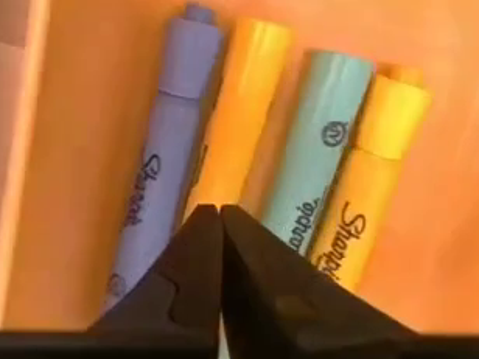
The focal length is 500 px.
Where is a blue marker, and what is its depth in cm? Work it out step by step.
Pixel: (193, 50)
Endpoints: (142, 154), (190, 165)
Size in the image = sqrt((190 - 142)^2 + (165 - 154)^2) = 49 px
Real size: about 1.6 cm
Distance = focal length * real size / size in the image = 500 * 1.6 / 49 = 16.3 cm
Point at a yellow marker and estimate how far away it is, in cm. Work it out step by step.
Pixel: (397, 103)
Endpoints: (342, 164), (394, 184)
Size in the image = sqrt((394 - 342)^2 + (184 - 164)^2) = 56 px
Real size: about 1.7 cm
Distance = focal length * real size / size in the image = 500 * 1.7 / 56 = 15.2 cm
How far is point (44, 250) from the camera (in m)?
0.120
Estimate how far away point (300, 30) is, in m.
0.162
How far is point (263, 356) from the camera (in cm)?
7.3
